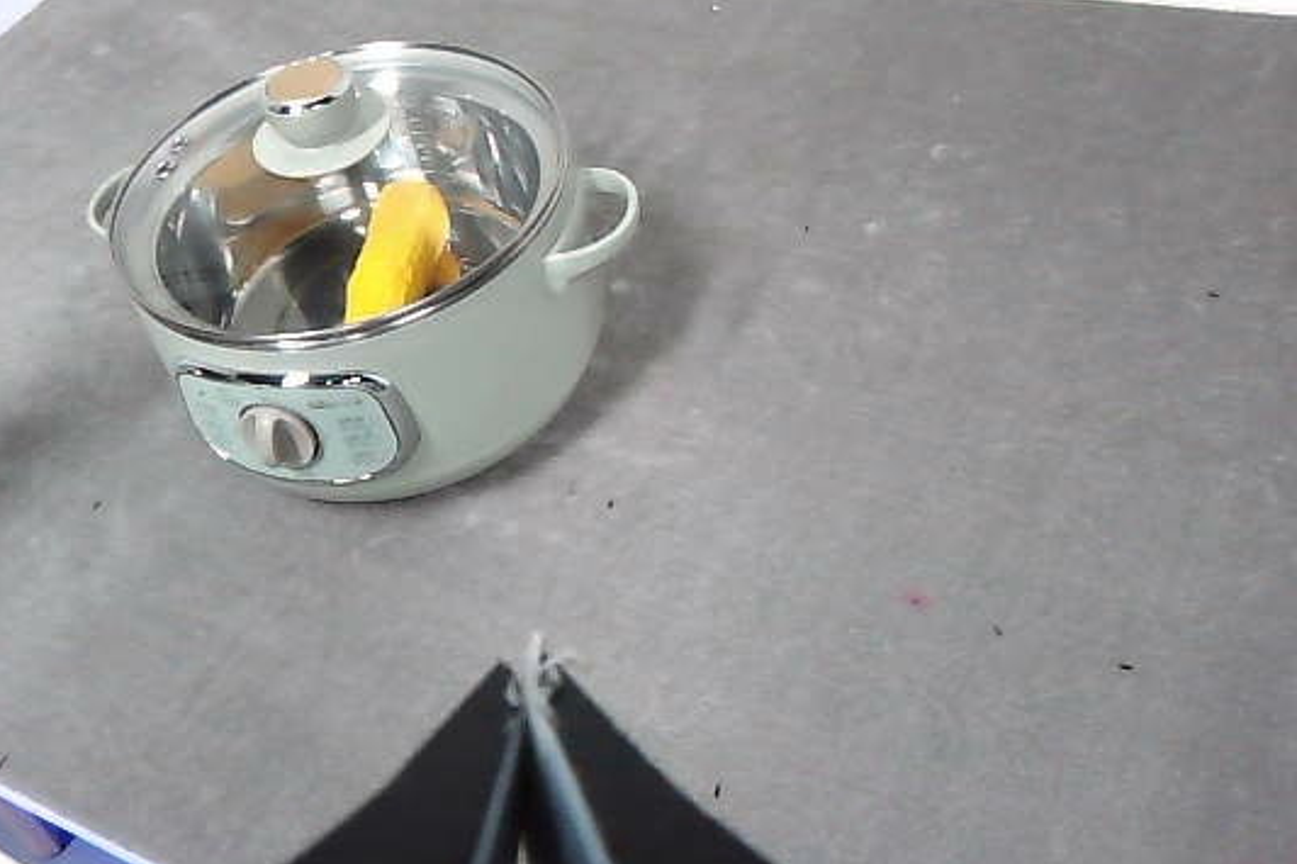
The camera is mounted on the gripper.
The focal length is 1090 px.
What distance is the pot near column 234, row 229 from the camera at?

0.623 metres

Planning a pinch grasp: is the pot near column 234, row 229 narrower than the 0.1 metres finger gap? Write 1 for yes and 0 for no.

0

